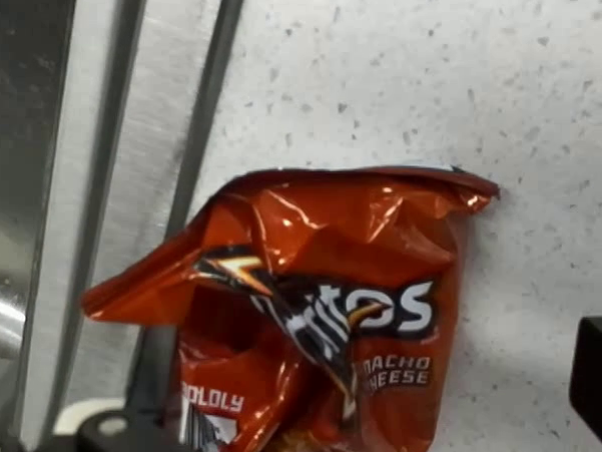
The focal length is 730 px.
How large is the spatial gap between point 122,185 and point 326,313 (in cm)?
8.6

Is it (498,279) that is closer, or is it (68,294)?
(498,279)

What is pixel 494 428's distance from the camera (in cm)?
26.8

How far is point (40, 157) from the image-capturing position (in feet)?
1.27

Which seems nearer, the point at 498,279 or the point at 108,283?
the point at 108,283

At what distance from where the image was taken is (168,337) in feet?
0.90

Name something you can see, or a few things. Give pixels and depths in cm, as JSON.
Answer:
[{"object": "white speckled countertop", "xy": [594, 116], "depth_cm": 21.8}, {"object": "crumpled red foil chip bag", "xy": [315, 247], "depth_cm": 20.0}]

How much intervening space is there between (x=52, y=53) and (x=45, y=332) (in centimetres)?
15.5

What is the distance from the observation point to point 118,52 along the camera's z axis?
0.23 metres

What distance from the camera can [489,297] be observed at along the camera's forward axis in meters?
0.25

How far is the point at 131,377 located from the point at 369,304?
116 mm

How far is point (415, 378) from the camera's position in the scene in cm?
23.0

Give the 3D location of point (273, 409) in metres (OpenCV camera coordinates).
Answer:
(-0.008, 0.054, 0.214)

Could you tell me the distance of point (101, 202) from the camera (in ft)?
0.82

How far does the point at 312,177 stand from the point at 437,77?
51 millimetres

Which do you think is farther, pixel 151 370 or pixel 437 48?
pixel 151 370

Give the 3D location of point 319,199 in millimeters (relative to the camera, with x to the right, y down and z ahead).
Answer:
(5, -7, 200)

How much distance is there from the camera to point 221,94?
23.1 cm
